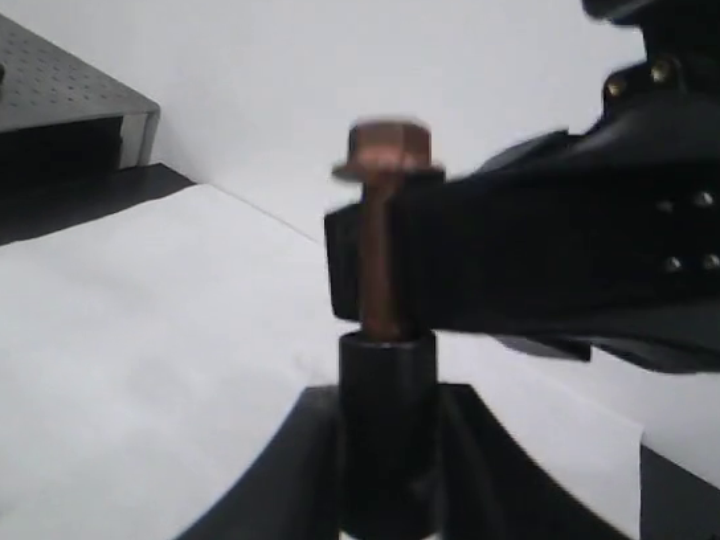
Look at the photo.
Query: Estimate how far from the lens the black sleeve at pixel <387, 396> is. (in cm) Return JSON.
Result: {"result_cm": 10.8}
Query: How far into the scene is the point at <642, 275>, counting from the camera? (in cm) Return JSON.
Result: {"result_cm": 12.6}
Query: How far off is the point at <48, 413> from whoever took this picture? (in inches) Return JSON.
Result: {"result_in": 17.6}
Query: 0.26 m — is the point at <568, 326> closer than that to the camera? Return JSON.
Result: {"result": true}
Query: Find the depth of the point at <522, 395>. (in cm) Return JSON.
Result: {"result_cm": 67.5}
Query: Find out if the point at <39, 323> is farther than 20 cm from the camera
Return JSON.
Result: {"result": true}
